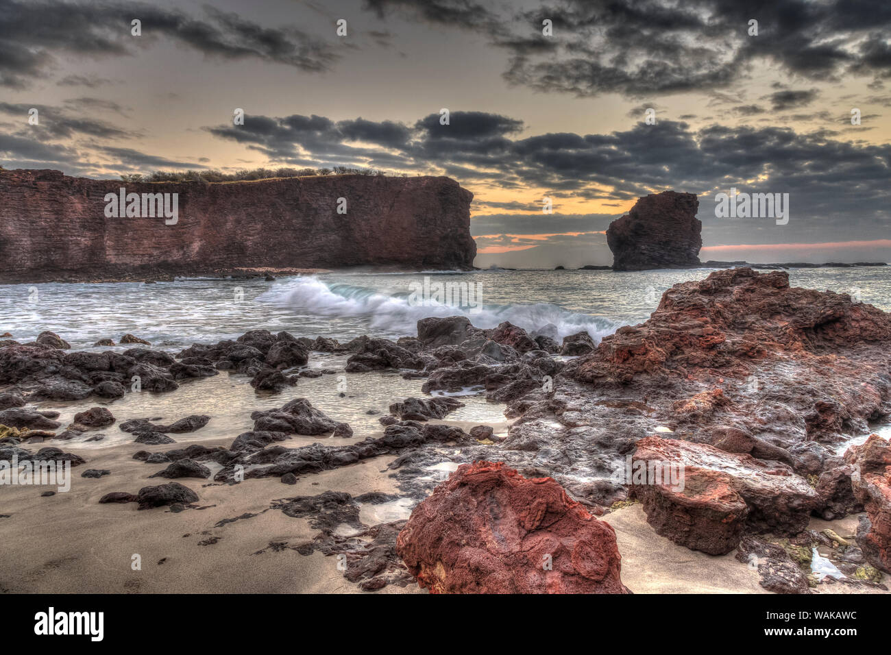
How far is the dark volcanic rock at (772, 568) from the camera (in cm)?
245.9
